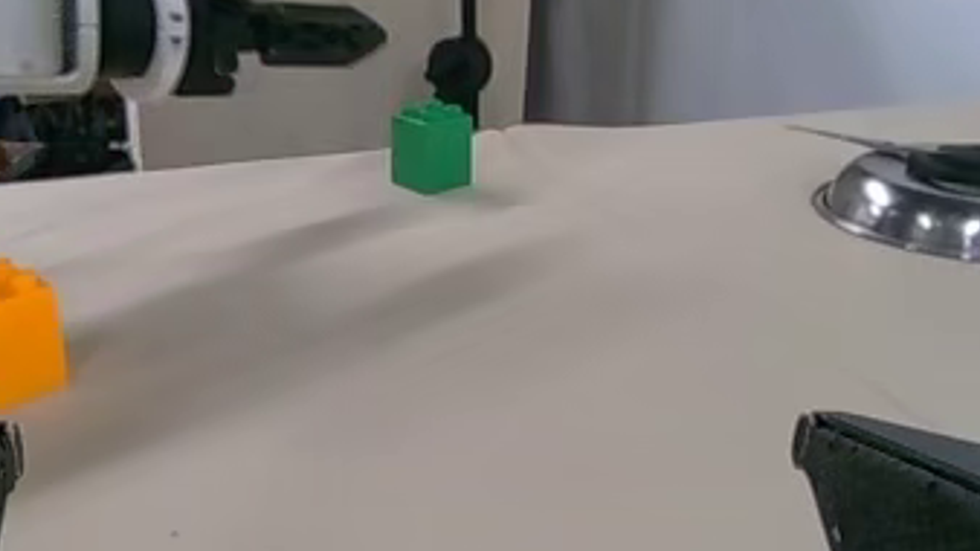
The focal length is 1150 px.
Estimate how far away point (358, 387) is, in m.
0.404
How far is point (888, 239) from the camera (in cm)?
53.6
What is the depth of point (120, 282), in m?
0.493
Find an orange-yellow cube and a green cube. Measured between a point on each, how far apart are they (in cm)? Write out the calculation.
Orange-yellow cube: at (1, 323), depth ~ 38.0 cm
Green cube: at (430, 137), depth ~ 59.9 cm
Difference across the image ~ 18.7 cm
Depth difference = 59.9 - 38.0 = 21.9 cm
Distance = sqrt(difference across the image**2 + depth difference**2) = sqrt(18.7**2 + 21.9**2) = 28.8 cm
